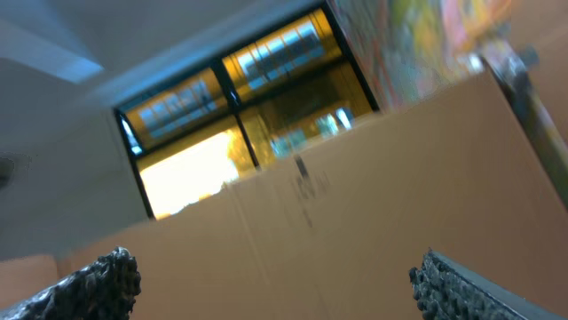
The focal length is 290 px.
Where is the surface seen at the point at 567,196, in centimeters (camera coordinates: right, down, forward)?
(72.5, 9.5, 72.5)

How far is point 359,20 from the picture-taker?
2.007 metres

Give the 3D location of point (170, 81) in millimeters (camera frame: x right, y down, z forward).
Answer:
(-1240, -863, 3217)

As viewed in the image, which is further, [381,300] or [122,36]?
[122,36]

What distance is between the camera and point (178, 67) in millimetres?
3038

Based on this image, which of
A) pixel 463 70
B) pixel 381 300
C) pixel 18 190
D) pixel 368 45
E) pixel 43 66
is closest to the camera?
pixel 381 300

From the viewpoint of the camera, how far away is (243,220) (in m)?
0.931

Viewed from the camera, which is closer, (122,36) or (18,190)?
(122,36)

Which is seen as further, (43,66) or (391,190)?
(43,66)

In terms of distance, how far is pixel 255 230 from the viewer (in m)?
0.920

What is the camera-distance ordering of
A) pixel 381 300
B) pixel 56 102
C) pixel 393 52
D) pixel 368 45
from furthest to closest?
pixel 56 102 > pixel 368 45 > pixel 393 52 > pixel 381 300

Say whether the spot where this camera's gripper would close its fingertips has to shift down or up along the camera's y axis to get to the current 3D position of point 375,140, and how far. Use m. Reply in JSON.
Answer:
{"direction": "up", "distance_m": 0.087}

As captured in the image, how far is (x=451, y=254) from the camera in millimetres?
776

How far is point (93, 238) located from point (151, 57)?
2012 mm

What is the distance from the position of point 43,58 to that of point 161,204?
1.711 meters

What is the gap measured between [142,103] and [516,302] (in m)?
3.731

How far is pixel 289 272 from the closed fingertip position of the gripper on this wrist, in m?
0.843

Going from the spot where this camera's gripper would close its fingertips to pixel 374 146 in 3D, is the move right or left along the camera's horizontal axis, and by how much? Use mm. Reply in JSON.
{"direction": "right", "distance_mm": 275}

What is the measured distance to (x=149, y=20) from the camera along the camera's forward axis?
256.9 centimetres

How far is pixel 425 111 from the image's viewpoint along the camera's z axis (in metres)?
0.816

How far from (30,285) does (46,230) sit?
2840mm

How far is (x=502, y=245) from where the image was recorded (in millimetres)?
749

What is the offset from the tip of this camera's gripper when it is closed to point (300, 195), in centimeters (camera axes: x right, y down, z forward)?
(5.9, 7.8, 80.1)

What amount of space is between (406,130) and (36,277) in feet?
4.459

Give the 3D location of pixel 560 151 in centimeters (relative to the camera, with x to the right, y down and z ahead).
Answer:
(71.7, -1.8, 73.4)

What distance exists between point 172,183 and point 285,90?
161.9cm

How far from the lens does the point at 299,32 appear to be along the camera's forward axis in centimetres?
300.1
